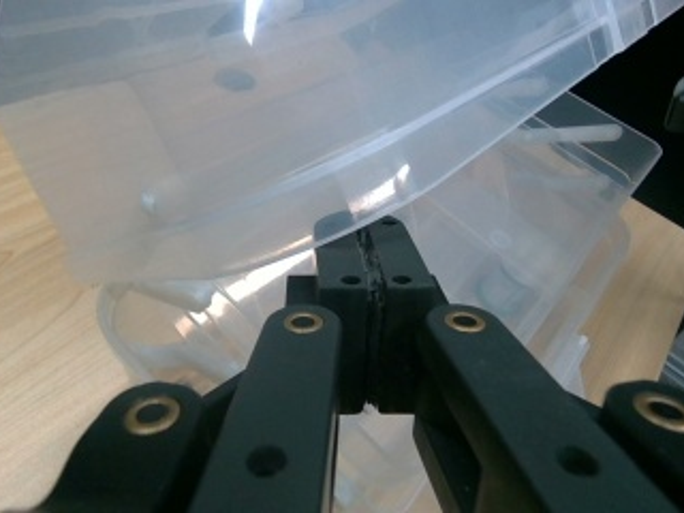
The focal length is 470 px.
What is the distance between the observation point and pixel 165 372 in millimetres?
300

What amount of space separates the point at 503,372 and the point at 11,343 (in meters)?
0.327

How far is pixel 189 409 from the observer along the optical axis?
60 mm

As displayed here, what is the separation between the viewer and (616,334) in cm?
41.3

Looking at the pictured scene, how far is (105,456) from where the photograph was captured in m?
0.052

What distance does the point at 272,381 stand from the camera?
64mm

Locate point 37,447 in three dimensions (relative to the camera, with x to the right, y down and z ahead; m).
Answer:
(-0.174, 0.110, 0.256)

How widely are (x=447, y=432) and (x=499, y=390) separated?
1.9cm

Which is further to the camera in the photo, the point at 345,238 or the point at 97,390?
the point at 97,390

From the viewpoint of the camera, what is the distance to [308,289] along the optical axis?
0.099 meters

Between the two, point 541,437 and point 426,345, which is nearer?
point 541,437

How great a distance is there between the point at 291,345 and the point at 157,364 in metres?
0.264

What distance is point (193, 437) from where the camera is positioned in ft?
0.187

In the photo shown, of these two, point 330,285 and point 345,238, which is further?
point 345,238

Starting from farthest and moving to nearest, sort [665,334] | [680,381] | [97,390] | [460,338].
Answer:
[680,381], [665,334], [97,390], [460,338]

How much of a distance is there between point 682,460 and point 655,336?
1.449 feet

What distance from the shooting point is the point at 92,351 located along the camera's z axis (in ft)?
0.978

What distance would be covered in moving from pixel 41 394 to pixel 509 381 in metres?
0.302

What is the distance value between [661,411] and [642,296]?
459 mm

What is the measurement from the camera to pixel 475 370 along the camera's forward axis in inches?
2.63

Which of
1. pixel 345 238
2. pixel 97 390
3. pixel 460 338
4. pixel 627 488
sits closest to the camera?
pixel 627 488

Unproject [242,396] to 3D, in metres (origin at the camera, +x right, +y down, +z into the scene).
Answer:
(-0.013, 0.019, 0.061)

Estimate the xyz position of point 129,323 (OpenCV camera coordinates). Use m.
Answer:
(-0.148, 0.047, 0.316)
